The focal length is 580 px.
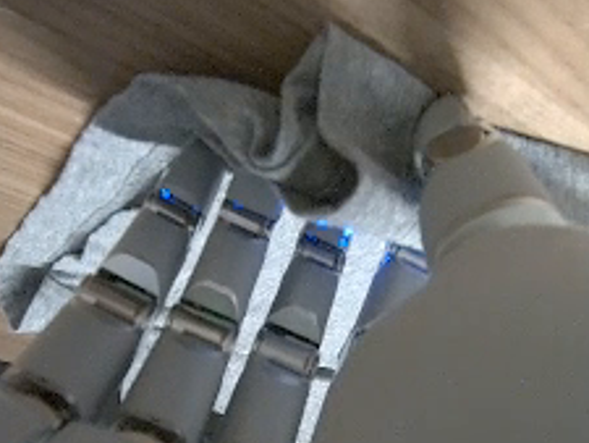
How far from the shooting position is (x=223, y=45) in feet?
0.39

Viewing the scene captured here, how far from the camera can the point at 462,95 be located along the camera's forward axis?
11.4 centimetres

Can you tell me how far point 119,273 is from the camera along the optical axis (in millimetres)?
107

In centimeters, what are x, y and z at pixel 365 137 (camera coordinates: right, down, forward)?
(1.3, -1.4, 11.3)

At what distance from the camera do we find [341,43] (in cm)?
11.1

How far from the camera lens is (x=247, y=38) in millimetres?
115

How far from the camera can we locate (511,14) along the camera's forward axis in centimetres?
10.3

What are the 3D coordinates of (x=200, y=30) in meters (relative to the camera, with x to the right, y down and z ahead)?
(-0.018, -0.032, 0.116)

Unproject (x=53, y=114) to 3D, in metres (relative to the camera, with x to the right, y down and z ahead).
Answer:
(-0.058, -0.023, 0.145)

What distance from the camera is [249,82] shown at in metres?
0.12

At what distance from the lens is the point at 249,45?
11.6 cm

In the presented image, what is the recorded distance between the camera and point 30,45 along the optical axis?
0.419 ft

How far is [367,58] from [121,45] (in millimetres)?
50
